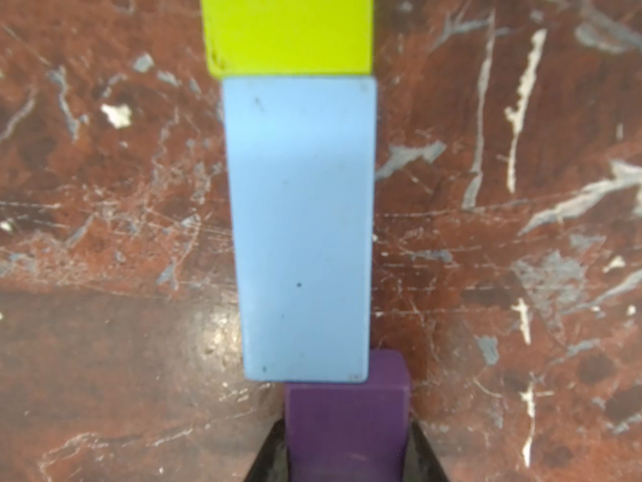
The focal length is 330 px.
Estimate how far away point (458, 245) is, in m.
0.083
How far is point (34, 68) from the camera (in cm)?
7.4
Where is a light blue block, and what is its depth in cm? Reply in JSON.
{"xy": [300, 229], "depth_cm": 6.7}
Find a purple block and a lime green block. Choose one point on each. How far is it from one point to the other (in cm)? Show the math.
Purple block: at (347, 459), depth ~ 8.1 cm
Lime green block: at (288, 11), depth ~ 5.7 cm
Gap in the image plane ~ 8.7 cm
Depth gap = 8.1 - 5.7 = 2.4 cm
Distance = sqrt(gap in the image plane**2 + depth gap**2) = sqrt(8.7**2 + 2.4**2) = 9.0 cm
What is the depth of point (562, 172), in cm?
7.8
